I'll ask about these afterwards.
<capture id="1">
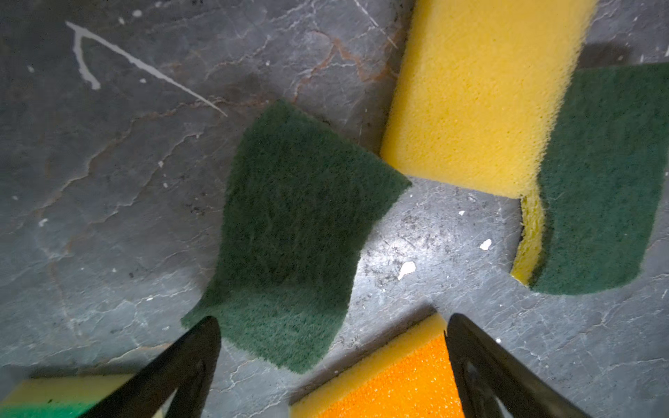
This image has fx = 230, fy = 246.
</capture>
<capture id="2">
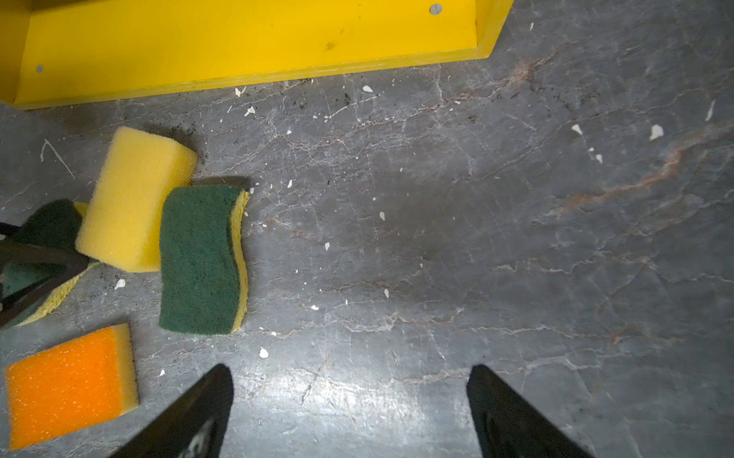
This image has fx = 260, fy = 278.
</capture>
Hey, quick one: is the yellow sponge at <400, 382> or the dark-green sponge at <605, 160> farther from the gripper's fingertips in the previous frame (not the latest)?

the dark-green sponge

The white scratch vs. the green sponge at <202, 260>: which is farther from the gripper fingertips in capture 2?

the white scratch

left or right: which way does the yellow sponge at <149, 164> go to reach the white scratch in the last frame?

right

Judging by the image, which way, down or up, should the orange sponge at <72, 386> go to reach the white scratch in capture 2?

up

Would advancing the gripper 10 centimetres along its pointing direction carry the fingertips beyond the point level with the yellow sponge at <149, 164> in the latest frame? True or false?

false

